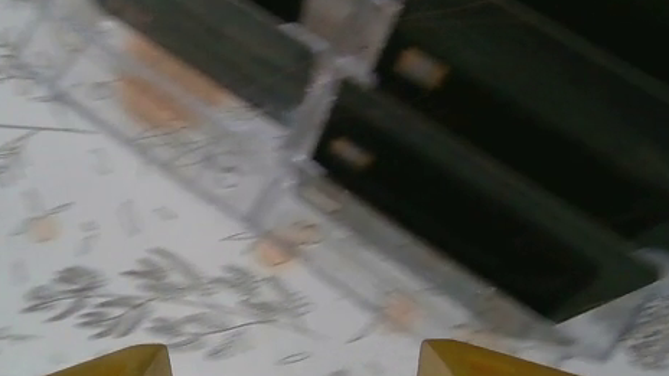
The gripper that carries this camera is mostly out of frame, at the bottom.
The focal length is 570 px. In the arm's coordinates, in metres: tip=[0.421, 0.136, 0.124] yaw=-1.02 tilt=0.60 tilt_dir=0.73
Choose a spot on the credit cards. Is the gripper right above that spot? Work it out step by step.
Credit cards: pixel (515, 25)
Spot straight below the gripper: (328, 299)
Offset right in the image ≈ 0.044 m
Offset up in the image ≈ 0.064 m
Image right, in the arm's axes = (cos(yaw), sin(yaw)) = (cos(-1.02), sin(-1.02)) = (0.523, -0.852)
Image up, in the arm's axes = (-sin(yaw), cos(yaw)) = (0.852, 0.523)
Move = offset right * image right + offset up * image up = 0.044 * (0.523, -0.852) + 0.064 * (0.852, 0.523) = (0.078, -0.004) m
New position = tip + move = (0.421, 0.136) + (0.078, -0.004) = (0.499, 0.132) m
Distance to move = sqrt(0.078^2 + (-0.004)^2) = 0.078 m
Lined up (within 0.02 m)? 0.078 >= 0.02, so no
